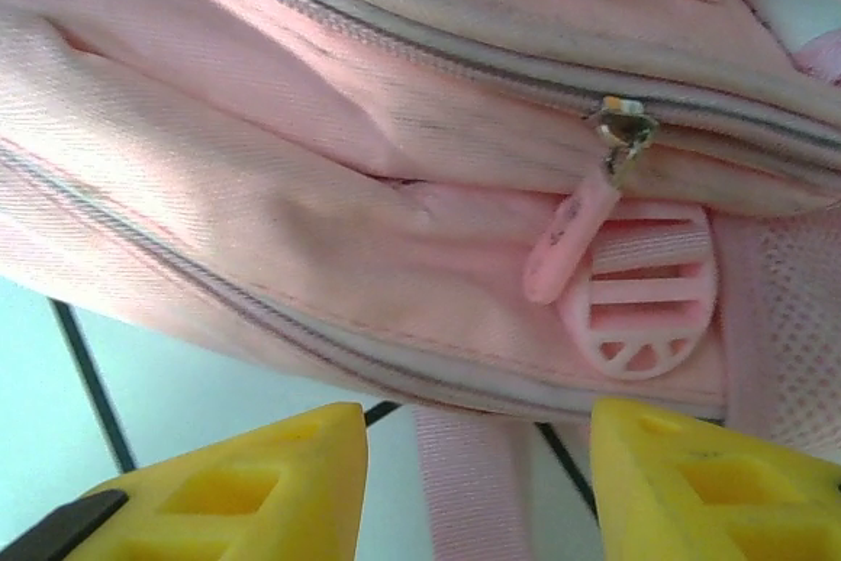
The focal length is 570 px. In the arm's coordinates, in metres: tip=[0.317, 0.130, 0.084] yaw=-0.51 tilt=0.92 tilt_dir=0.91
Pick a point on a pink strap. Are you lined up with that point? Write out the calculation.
Pink strap: at (471, 490)
Where the gripper would land, going straight down: (427, 455)
Error right in the picture ≈ 0.012 m
Error up in the picture ≈ -0.009 m
Picture right, in the arm's axes = (cos(yaw), sin(yaw)) = (cos(-0.51), sin(-0.51)) = (0.873, -0.488)
Picture up, in the arm's axes = (-sin(yaw), cos(yaw)) = (0.488, 0.873)
Move = error right · picture right + error up · picture up = 0.012 · (0.873, -0.488) + (-0.009) · (0.488, 0.873) = (0.006, -0.014) m
Target = tip + move = (0.317, 0.130) + (0.006, -0.014) = (0.323, 0.116) m
Distance to move = √(0.006² + (-0.014)²) = 0.015 m
Lined up (within 0.02 m)? 0.015 < 0.02, so yes
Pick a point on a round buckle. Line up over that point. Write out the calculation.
Round buckle: at (638, 308)
Where the gripper would land, going straight down: (427, 455)
Error right in the picture ≈ 0.037 m
Error up in the picture ≈ 0.025 m
Picture right, in the arm's axes = (cos(yaw), sin(yaw)) = (cos(-0.51), sin(-0.51)) = (0.873, -0.488)
Picture up, in the arm's axes = (-sin(yaw), cos(yaw)) = (0.488, 0.873)
Move = error right · picture right + error up · picture up = 0.037 · (0.873, -0.488) + 0.025 · (0.488, 0.873) = (0.045, 0.004) m
Target = tip + move = (0.317, 0.130) + (0.045, 0.004) = (0.362, 0.134) m
Distance to move = √(0.045² + 0.004²) = 0.045 m
Already lined up (within 0.02 m)? 0.045 ≥ 0.02, so no
